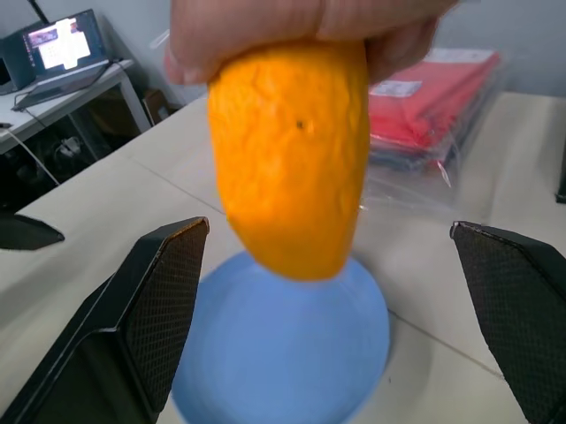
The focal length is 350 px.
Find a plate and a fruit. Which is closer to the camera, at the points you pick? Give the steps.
Plate: at (283, 353), depth ≈ 30.0 cm
Fruit: at (292, 160), depth ≈ 9.3 cm
Comparison: 9.3 < 30.0
Closer to the camera: fruit
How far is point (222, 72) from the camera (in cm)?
10.2
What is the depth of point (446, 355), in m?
0.264
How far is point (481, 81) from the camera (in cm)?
45.7
